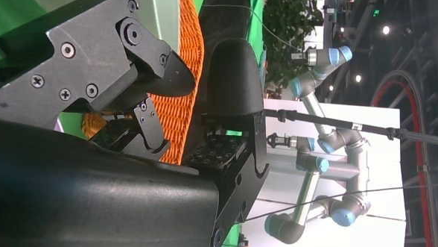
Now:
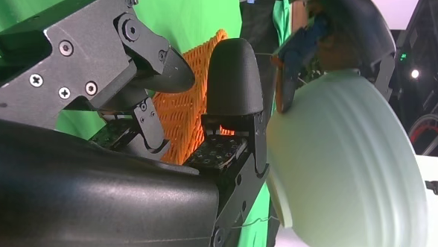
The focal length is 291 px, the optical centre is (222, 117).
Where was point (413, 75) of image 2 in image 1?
[384, 32]
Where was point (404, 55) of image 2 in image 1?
[377, 11]
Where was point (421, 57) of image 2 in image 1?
[392, 13]
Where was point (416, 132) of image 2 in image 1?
[383, 87]
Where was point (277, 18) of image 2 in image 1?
out of view
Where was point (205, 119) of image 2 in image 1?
on the gripper
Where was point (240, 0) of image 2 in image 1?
out of view
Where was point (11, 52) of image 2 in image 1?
on the gripper
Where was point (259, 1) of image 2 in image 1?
out of view
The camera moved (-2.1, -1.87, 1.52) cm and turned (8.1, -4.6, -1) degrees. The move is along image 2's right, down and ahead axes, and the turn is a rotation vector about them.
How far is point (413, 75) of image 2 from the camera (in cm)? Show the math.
In image 1: (384, 32)
Lens distortion: small
With the camera's turn undone = (384, 32) rotated by (-8.1, 4.6, 1) degrees = (412, 75)
Shift in x = 412 - 413 = -1 px, too small to triangulate
Estimated depth ≈ 459.1 cm
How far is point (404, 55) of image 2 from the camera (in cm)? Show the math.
In image 1: (377, 11)
Lens distortion: small
With the camera's turn undone = (377, 11) rotated by (-8.1, 4.6, 1) degrees = (403, 55)
Shift in x = 403 - 404 = -1 px, too small to triangulate
Estimated depth ≈ 465.6 cm
